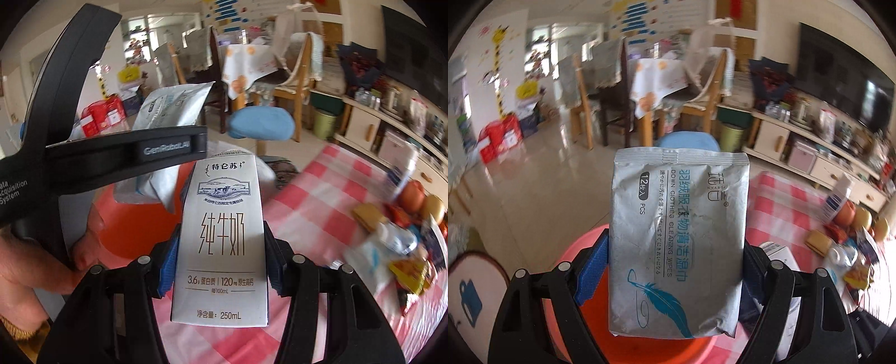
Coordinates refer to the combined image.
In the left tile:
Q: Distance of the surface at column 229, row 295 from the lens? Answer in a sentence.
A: The surface at column 229, row 295 appears at a camera distance of 0.077 m.
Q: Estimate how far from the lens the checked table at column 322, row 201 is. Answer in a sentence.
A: The distance from the camera to the checked table at column 322, row 201 is 0.269 m.
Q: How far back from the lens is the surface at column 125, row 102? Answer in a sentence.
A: The distance from the camera to the surface at column 125, row 102 is 2.304 m.
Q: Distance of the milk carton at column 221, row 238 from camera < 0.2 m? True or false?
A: True
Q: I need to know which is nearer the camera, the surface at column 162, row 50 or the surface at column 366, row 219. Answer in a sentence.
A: Of the surface at column 366, row 219 and the surface at column 162, row 50, the one nearer the lens is the surface at column 366, row 219.
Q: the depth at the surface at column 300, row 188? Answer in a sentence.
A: From the viewpoint of this photo, the surface at column 300, row 188 is 0.302 m away.
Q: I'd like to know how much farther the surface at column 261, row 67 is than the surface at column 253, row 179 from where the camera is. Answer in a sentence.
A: The depth offset of the surface at column 261, row 67 relative to the surface at column 253, row 179 is 0.915 m.
